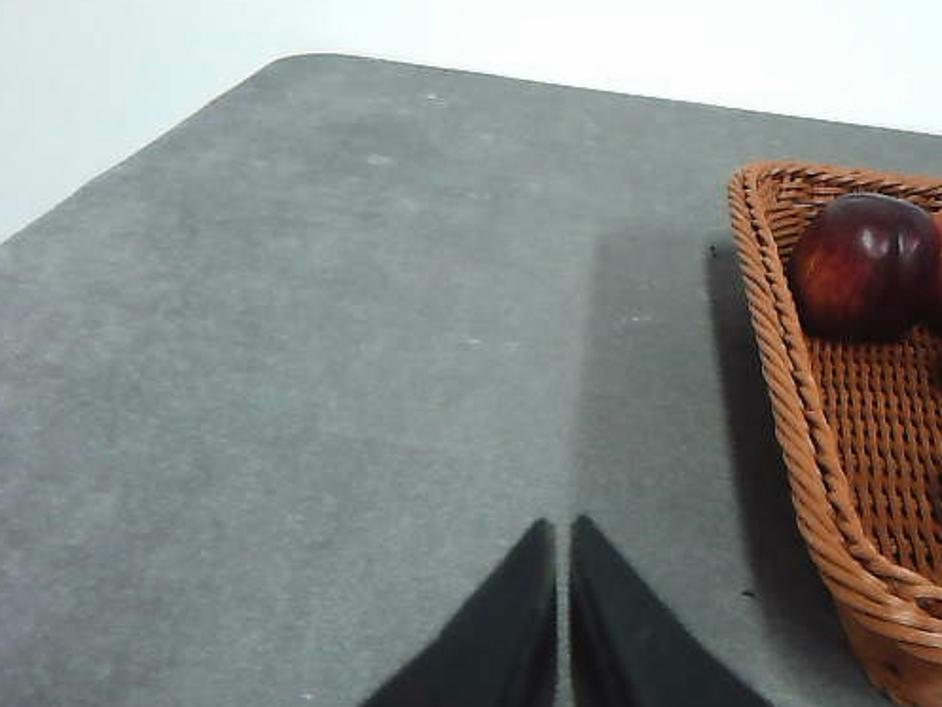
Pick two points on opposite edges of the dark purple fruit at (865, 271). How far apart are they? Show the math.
True size ~ 6.3 cm
Edges: (865, 194), (865, 340)
Size in pixels = 340 - 194 = 146 px
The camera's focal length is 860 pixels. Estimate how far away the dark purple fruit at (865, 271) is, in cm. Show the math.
Distance = focal length * true size / size in pixels = 860 * 6.3 / 146 = 37.1 cm
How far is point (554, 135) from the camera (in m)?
0.612
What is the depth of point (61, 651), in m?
0.227
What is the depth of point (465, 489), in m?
0.295
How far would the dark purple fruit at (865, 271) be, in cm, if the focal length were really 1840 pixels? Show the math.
Distance = focal length * true size / size in pixels = 1840 * 6.3 / 146 = 79.4 cm
